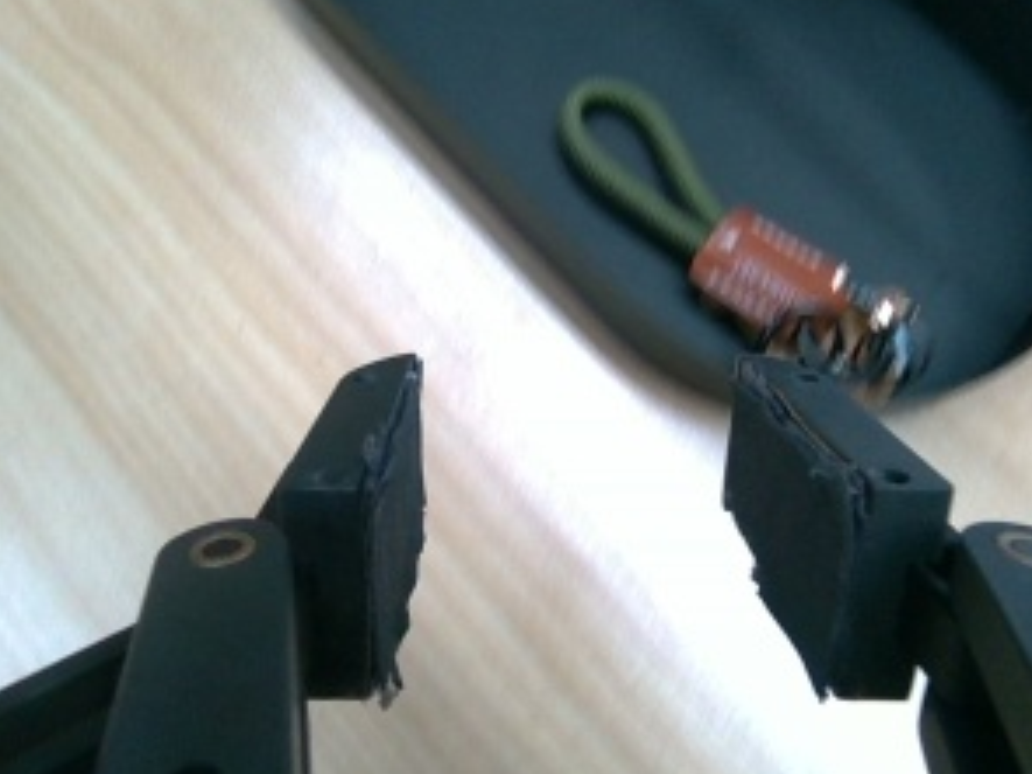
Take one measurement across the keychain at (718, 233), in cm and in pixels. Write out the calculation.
True size ≈ 12.4 cm
Opposite edges: (561, 112), (907, 379)
Size in the image = √((907 − 561)² + (379 − 112)²) = 437 px
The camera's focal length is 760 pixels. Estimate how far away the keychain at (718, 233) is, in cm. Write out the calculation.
Depth = focal length × true size / size in the image = 760 × 12.4 / 437 = 21.6 cm
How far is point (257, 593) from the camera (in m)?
0.064
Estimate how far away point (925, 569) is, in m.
0.072
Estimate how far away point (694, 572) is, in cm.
19.6
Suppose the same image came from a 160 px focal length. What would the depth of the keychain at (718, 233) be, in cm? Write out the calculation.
Depth = focal length × true size / size in the image = 160 × 12.4 / 437 = 4.5 cm
